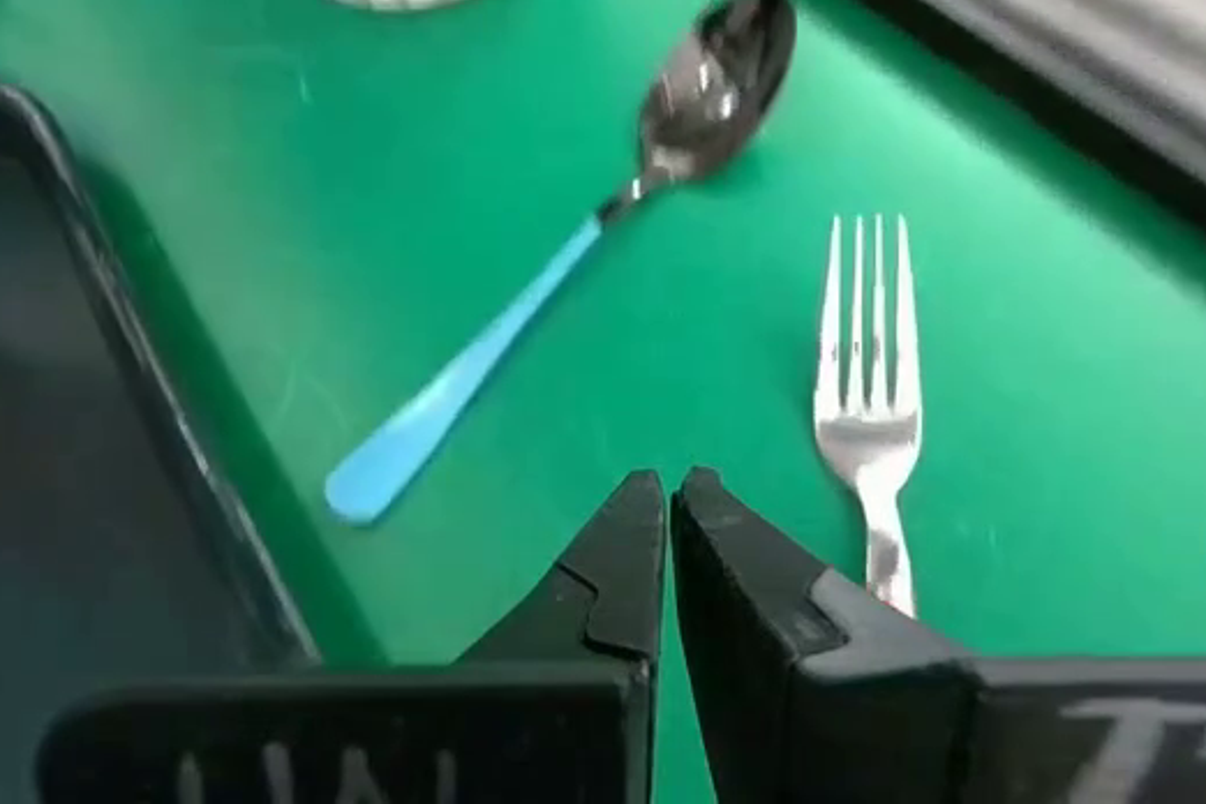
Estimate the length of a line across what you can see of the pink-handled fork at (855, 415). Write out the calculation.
Physical span ≈ 3.1 cm
Endpoints: (814, 415), (920, 415)
Span in the image = 920 − 814 = 106 px
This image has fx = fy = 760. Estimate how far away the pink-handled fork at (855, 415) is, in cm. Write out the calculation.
Depth = focal length × physical span / span in the image = 760 × 3.1 / 106 = 22.2 cm
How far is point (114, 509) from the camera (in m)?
0.232
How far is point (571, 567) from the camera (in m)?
0.075
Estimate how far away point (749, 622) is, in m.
0.065
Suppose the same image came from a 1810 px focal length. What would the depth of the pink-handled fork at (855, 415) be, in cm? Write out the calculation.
Depth = focal length × physical span / span in the image = 1810 × 3.1 / 106 = 52.9 cm
